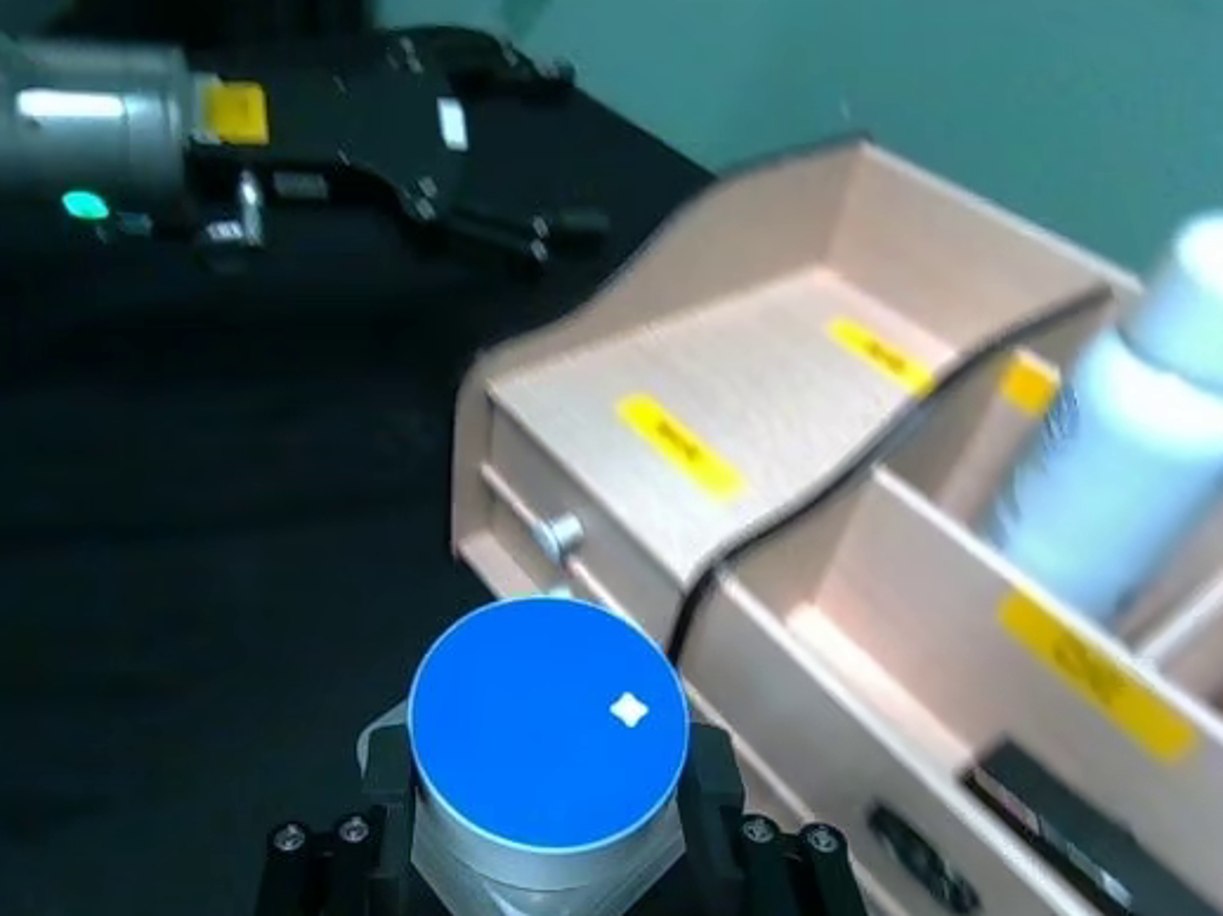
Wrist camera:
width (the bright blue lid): 46 mm
